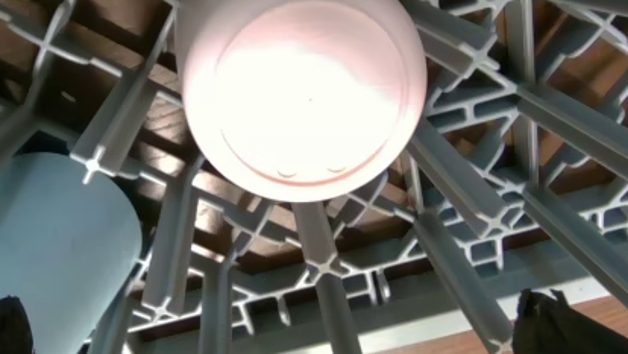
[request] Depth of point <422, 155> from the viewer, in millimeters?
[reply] About 192 mm.
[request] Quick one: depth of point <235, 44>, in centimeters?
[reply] Roughly 11.6 cm.
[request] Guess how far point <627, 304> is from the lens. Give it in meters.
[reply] I'd say 0.186 m.
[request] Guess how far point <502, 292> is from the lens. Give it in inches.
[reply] 10.2 in or so.
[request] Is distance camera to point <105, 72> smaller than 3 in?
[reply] No
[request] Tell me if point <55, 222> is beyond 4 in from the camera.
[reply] Yes
